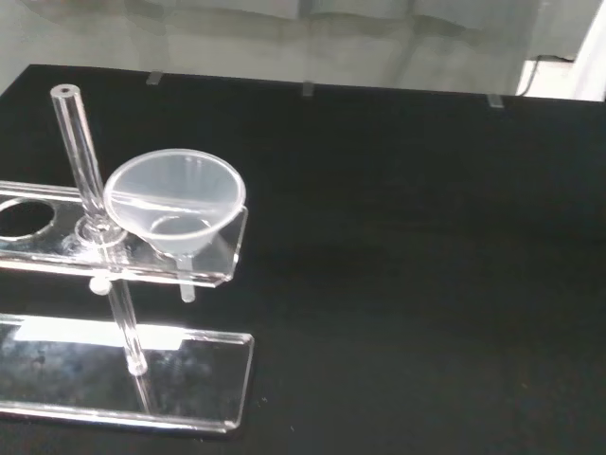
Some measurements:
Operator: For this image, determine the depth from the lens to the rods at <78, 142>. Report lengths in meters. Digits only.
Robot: 0.371
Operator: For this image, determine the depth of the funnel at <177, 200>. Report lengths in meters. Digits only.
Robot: 0.413
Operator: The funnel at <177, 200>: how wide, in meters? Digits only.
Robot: 0.076
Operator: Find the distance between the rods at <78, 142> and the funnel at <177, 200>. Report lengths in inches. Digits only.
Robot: 3.0
